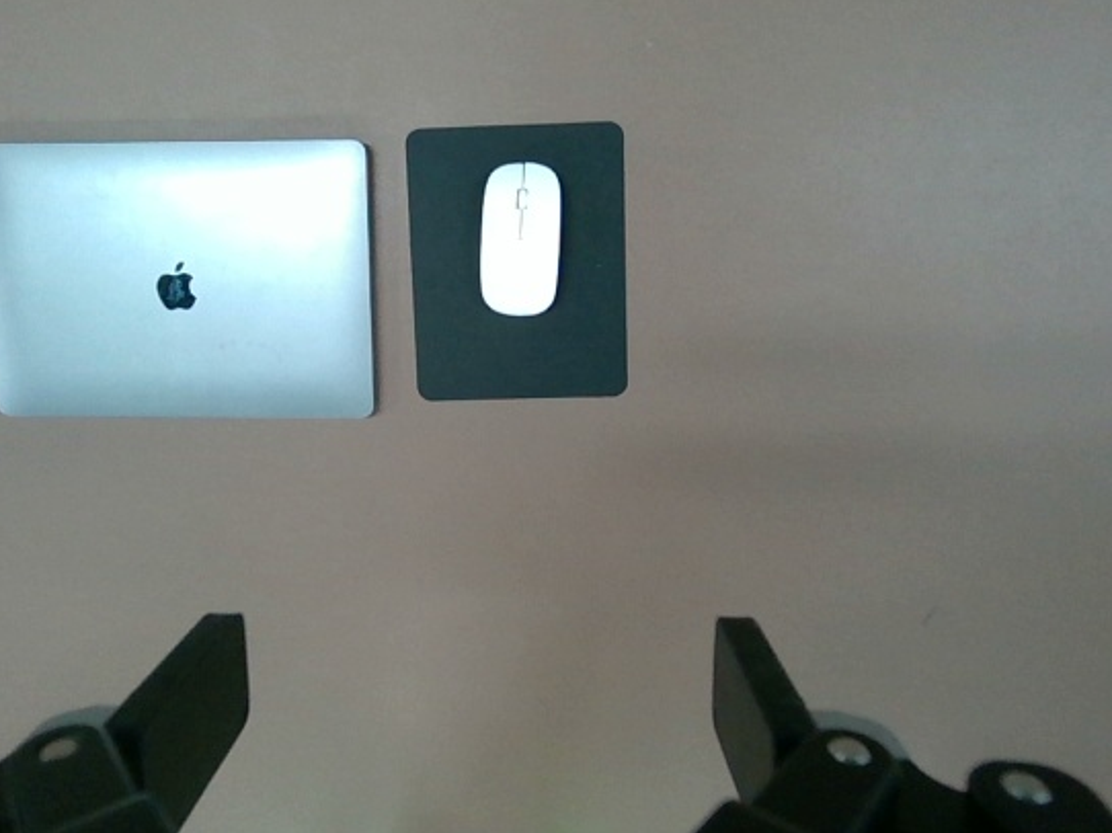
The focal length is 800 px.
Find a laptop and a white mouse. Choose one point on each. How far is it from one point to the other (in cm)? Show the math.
Laptop: at (169, 278), depth ≈ 61.1 cm
White mouse: at (520, 200), depth ≈ 59.0 cm
Offset across the image ≈ 27.7 cm
Depth offset = 61.1 - 59.0 = 2.1 cm
Distance = √(offset across the image² + depth offset²) = √(27.7² + 2.1²) = 27.8 cm
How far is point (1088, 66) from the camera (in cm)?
58.3
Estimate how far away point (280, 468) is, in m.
0.640
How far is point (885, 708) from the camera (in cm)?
66.2
